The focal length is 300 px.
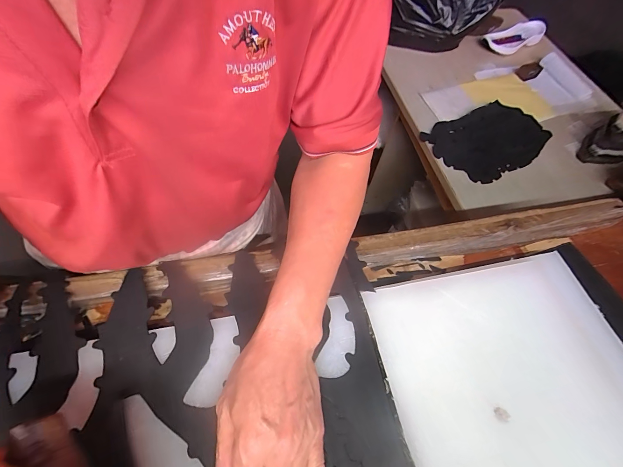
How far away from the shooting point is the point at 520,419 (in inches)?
11.13

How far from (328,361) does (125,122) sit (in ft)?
0.873

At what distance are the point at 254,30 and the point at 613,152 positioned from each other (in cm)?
102.5

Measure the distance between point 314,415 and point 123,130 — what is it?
0.861 ft

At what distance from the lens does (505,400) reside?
0.290 meters

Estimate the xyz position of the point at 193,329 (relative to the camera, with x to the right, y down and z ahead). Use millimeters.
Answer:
(-123, 100, 307)

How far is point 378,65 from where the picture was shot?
258 mm

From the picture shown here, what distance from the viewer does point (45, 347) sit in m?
0.295

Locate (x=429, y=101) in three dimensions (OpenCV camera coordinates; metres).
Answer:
(0.351, -0.392, 0.875)

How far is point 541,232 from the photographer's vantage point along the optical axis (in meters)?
0.428

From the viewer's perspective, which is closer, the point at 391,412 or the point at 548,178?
the point at 391,412

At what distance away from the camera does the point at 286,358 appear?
10.05 inches

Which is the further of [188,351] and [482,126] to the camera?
[482,126]

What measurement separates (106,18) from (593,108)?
1.326 meters

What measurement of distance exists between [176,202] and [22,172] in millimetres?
103

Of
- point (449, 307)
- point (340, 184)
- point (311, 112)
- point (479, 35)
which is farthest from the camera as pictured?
point (479, 35)

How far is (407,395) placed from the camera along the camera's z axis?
11.30 inches

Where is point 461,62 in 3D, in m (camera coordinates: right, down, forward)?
(0.503, -0.573, 0.992)

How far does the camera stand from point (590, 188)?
751 mm

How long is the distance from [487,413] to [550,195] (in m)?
0.705

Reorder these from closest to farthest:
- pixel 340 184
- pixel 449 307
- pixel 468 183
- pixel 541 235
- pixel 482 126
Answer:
pixel 340 184 < pixel 449 307 < pixel 541 235 < pixel 468 183 < pixel 482 126

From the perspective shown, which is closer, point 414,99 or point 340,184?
point 340,184

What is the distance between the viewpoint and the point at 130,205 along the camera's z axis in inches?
9.72
